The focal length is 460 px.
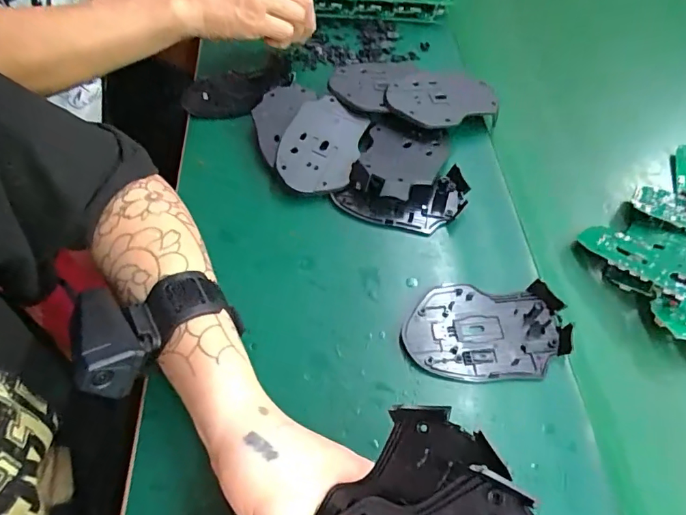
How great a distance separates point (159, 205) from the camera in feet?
1.072

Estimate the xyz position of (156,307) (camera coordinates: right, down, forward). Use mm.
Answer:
(-117, 31, 290)

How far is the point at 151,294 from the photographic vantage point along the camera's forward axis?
0.971 feet

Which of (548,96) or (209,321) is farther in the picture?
(548,96)

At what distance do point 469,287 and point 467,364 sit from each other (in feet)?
0.201

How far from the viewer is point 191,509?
281 millimetres

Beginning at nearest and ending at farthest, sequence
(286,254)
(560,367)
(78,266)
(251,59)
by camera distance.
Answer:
(560,367), (286,254), (251,59), (78,266)

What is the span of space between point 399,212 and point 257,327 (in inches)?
6.04

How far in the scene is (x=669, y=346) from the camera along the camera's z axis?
0.349 m

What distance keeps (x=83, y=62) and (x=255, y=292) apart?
0.942ft

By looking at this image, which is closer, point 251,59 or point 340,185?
point 340,185

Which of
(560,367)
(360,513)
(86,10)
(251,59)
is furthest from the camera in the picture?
(251,59)

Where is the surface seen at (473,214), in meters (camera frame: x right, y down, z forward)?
(0.111, -0.036, 0.394)

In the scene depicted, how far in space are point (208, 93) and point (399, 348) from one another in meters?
0.341

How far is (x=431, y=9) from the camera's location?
553 millimetres

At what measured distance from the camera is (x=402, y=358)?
1.083ft

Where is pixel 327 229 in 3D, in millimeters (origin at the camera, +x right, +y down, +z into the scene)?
(-13, -24, 394)

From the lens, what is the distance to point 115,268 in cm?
31.2

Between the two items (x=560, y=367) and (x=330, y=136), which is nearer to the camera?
(x=560, y=367)

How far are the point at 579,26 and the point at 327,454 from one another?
0.977m

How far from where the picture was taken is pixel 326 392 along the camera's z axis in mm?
312

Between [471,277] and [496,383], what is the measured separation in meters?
0.083

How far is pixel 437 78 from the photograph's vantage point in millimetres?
453
